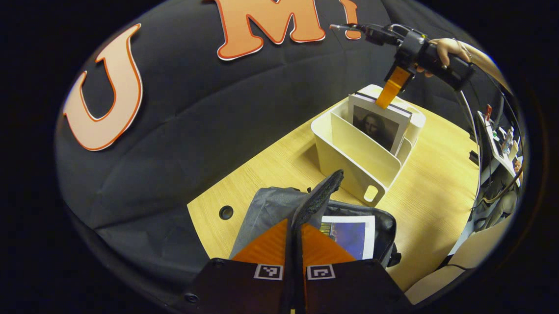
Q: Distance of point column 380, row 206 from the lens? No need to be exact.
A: 340 millimetres.
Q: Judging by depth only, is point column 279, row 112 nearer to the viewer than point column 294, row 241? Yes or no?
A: No.
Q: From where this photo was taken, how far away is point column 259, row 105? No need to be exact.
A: 455 millimetres.
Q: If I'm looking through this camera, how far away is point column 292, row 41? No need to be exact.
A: 337 millimetres.
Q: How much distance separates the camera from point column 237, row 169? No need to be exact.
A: 597 millimetres.
